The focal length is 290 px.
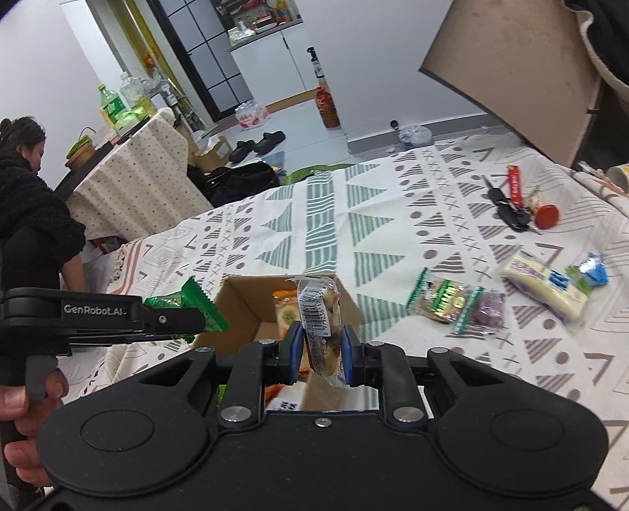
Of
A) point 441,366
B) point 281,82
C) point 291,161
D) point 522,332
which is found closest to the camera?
point 441,366

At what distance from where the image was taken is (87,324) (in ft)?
0.351

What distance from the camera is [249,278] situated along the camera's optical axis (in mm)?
346

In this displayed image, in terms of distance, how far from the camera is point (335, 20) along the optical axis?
105.2cm

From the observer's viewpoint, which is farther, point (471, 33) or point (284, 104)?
point (284, 104)

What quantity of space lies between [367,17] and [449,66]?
3.414 feet

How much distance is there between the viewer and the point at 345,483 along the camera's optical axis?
3.8cm

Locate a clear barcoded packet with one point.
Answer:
[319,315]

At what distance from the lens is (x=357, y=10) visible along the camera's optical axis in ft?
3.287

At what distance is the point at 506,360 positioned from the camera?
261mm

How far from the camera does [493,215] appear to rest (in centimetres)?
38.7

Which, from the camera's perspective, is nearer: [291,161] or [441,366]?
[441,366]

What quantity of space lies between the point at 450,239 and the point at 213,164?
6.245ft

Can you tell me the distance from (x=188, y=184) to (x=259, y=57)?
1909 mm

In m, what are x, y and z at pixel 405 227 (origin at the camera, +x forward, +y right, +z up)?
(0.434, 0.127, 0.046)

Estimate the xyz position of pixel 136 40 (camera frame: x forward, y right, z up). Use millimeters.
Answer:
(2016, -2010, 2339)

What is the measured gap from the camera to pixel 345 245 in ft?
1.522

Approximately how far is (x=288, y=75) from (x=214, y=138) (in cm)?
92.4
